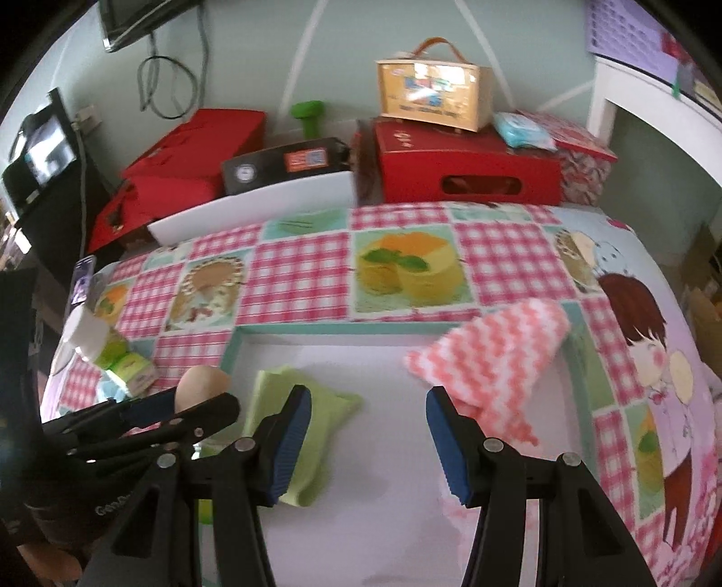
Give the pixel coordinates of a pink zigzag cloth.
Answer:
(492,366)

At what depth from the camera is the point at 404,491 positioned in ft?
0.54

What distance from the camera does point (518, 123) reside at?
35.3 centimetres

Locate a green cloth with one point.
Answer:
(323, 421)

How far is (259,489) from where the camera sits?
61mm

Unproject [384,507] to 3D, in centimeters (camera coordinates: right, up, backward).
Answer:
(1.3, -13.1, -16.0)

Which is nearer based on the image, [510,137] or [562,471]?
[562,471]

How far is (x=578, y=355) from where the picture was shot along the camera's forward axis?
0.17m

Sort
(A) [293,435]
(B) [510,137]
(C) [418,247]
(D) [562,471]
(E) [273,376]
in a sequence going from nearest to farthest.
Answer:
(D) [562,471]
(A) [293,435]
(E) [273,376]
(C) [418,247]
(B) [510,137]

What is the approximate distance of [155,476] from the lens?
2.09 inches

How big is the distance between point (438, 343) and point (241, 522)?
175 millimetres

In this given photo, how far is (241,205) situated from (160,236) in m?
0.21

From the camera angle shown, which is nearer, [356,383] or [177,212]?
[356,383]

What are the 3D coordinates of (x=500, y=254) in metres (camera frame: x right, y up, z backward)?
(0.150, 0.071, -0.278)

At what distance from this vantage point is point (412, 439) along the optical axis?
7.33 inches

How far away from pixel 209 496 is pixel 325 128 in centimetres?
68.7

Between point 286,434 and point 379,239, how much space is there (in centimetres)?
26.0

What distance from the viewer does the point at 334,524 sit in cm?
15.6

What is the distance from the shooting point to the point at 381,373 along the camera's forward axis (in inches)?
8.59
